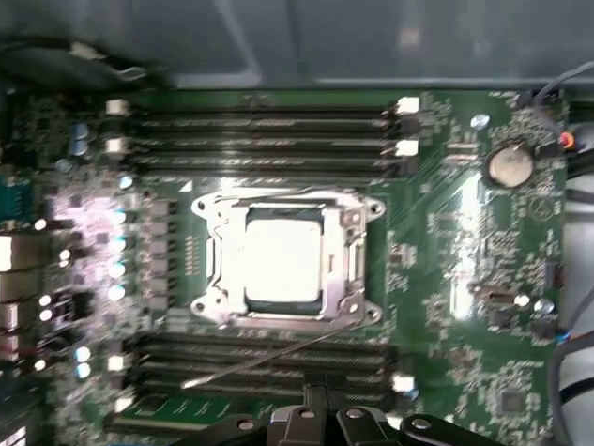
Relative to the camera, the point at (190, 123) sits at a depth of 8 inches.
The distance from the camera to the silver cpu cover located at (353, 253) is 8 inches.
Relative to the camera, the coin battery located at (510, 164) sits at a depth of 7 inches.
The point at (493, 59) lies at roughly 6 inches from the camera.
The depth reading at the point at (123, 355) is 8 inches.
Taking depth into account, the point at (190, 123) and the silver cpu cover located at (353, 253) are 4 inches apart.
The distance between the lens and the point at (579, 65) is 6 inches.
